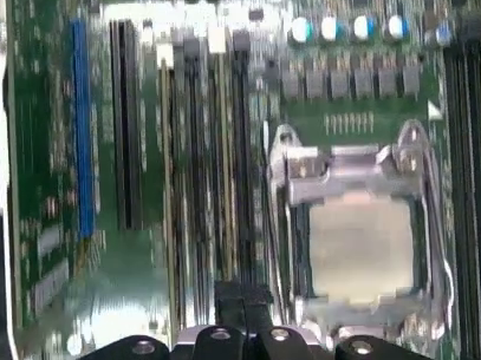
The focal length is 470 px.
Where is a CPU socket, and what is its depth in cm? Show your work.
Location: (355, 241)
Endpoints: (267, 242), (444, 235)
Size in pixels = sqrt((444 - 267)^2 + (242 - 235)^2) = 177 px
Actual size ≈ 7.6 cm
Distance from the camera = focal length * actual size / size in pixels = 470 * 7.6 / 177 = 20.2 cm
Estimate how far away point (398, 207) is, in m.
0.20
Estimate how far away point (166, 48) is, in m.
0.18
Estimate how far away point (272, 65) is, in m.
0.20
